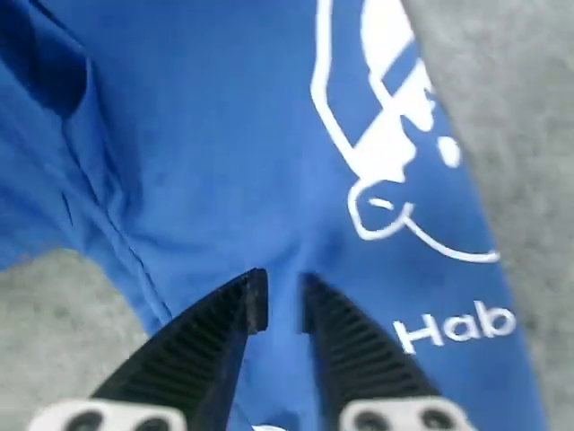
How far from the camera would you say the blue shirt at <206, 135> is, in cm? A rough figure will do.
About 15 cm.

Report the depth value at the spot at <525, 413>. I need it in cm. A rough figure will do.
About 20 cm.

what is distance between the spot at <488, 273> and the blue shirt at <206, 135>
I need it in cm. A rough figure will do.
About 13 cm.

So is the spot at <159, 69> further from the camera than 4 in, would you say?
Yes.

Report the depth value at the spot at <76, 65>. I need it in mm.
About 140 mm.

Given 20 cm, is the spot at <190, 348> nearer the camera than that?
Yes.

